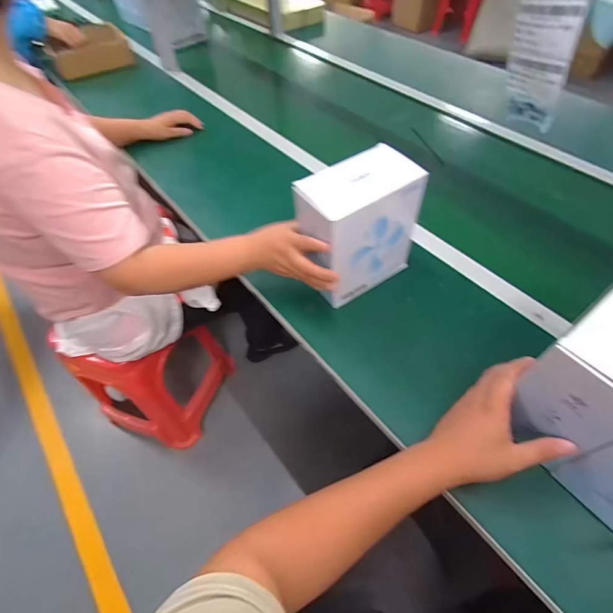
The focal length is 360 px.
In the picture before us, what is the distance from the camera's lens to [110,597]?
1.00 metres

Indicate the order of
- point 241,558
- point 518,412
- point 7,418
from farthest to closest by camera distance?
point 7,418 > point 518,412 > point 241,558

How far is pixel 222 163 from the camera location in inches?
37.29

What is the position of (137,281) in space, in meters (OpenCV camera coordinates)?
(-0.265, -0.040, 0.559)

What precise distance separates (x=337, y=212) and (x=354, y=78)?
1.01 metres

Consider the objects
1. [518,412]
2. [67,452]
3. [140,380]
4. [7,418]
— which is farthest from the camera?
[7,418]

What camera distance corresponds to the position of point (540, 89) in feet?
1.39

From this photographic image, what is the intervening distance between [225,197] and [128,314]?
1.256 ft

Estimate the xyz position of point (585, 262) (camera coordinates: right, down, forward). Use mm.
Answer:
(452, -71, 577)

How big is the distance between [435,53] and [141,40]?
4.937 feet

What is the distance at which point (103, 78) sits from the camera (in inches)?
48.32

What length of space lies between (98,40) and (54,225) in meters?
1.20

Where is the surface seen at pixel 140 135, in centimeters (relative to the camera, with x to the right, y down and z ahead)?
(-41.9, -43.2, 90.1)

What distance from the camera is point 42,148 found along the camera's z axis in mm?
479

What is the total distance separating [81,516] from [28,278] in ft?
2.90

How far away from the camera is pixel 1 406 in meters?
1.64

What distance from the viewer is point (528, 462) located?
0.38m

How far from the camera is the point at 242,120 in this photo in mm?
973

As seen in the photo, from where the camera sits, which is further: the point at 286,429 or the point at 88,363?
the point at 286,429

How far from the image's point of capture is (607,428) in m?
0.34

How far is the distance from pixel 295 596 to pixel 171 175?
94.0 cm

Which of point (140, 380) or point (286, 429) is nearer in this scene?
point (140, 380)

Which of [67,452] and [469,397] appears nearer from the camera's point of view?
[469,397]
